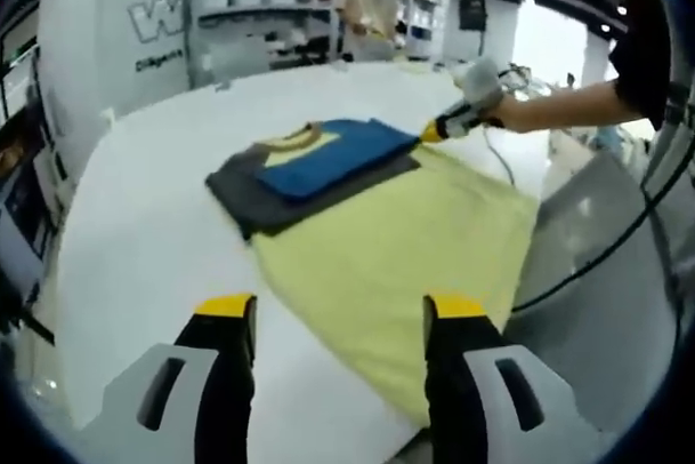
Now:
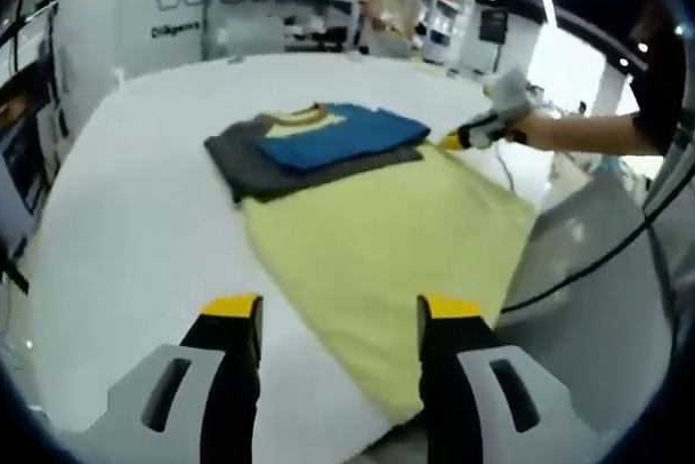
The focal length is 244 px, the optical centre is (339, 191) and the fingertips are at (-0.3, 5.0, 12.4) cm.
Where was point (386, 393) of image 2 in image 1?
[404, 400]
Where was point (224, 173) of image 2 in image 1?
[229, 210]
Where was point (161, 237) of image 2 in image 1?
[178, 282]
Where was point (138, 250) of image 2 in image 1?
[158, 298]
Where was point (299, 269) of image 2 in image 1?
[313, 297]
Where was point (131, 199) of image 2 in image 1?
[142, 247]
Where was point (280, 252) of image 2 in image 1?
[294, 283]
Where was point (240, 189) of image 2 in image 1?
[248, 225]
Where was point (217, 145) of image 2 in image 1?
[218, 182]
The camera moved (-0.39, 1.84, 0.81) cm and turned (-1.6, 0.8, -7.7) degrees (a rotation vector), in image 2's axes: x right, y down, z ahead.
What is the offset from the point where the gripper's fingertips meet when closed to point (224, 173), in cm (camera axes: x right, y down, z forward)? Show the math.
In image 1: (229, 210)
Lens distortion: too large to triangulate
Depth ≈ 26.2 cm
Right of the camera ≈ -13.5 cm
Down from the camera ≈ -2.1 cm
From the fingertips = (right, down, depth) − fingertips = (-13.5, -2.1, 26.2) − (-0.3, 5.0, 12.4) = (-13.2, -7.1, 13.8) cm
Would the fingertips close on that exact spot? no
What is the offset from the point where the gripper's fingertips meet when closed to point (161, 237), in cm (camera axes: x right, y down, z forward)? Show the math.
In image 1: (178, 282)
Lens distortion: too large to triangulate
Depth ≈ 18.8 cm
Right of the camera ≈ -17.4 cm
Down from the camera ≈ 4.5 cm
From the fingertips = (right, down, depth) − fingertips = (-17.4, 4.5, 18.8) − (-0.3, 5.0, 12.4) = (-17.1, -0.5, 6.4) cm
Would the fingertips close on that exact spot? no
